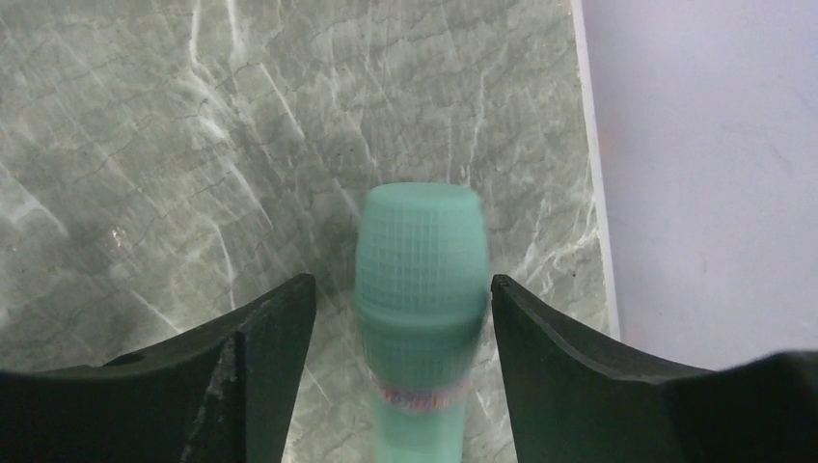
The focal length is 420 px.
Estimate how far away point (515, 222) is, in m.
0.18
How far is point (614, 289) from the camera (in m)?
0.23
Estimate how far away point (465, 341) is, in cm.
13.7
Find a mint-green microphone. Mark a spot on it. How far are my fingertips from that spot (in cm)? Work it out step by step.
Where the fingertips would meet: pixel (400, 282), depth: about 14.9 cm
Mint-green microphone: pixel (422, 259), depth: about 12.7 cm
Ahead = object depth - fingertip depth = 12.7 - 14.9 = -2.2 cm
Right of the fingertips: about 0.7 cm
Down from the fingertips: about -1.0 cm
Distance = sqrt(ahead^2 + right^2 + down^2) = sqrt((-2.2)^2 + 0.7^2 + (-1.0)^2) = 2.5 cm
